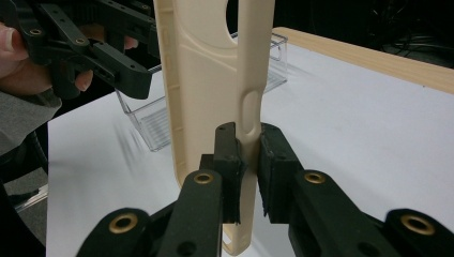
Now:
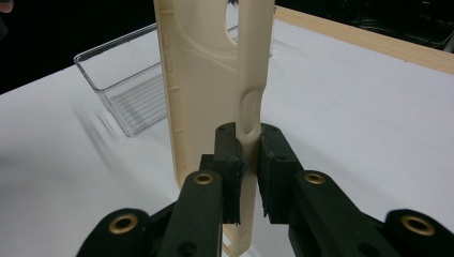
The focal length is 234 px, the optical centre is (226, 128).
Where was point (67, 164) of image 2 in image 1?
[103, 171]
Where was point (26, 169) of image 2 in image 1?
[73, 174]
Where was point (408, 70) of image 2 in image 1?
[425, 95]
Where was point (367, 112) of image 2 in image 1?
[372, 138]
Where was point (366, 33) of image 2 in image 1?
[390, 57]
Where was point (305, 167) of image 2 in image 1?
hidden
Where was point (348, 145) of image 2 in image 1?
[346, 169]
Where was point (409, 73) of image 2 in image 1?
[426, 98]
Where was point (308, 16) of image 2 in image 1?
[332, 41]
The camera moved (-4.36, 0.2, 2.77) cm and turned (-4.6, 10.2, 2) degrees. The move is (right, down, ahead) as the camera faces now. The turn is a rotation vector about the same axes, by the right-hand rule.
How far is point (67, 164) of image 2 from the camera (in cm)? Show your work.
Match in image 1: (103, 171)
Lens distortion: small
Corrected for the turn = (103, 171) rotated by (4.6, -10.2, -2) degrees = (47, 161)
Disparity in x = 47 - 67 = -20 px
Pixels from centre = 47 - 226 = -179 px
Depth = (focal length × move right - pixels from centre × move ahead) / disparity = (234 × (-4.36) - (-179) × 2.77) / (-20) = (-1020.24 - (-495.83)) / (-20) = -524.41 / (-20) = 26.2 cm
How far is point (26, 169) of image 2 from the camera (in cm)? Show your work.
Match in image 1: (73, 174)
Lens distortion: small
Corrected for the turn = (73, 174) rotated by (4.6, -10.2, -2) degrees = (10, 167)
Disparity in x = 10 - 26 = -16 px
Pixels from centre = 10 - 226 = -216 px
Depth = (focal length × move right - pixels from centre × move ahead) / disparity = (234 × (-4.36) - (-216) × 2.77) / (-16) = (-1020.24 - (-598.32)) / (-16) = -421.92 / (-16) = 26.4 cm
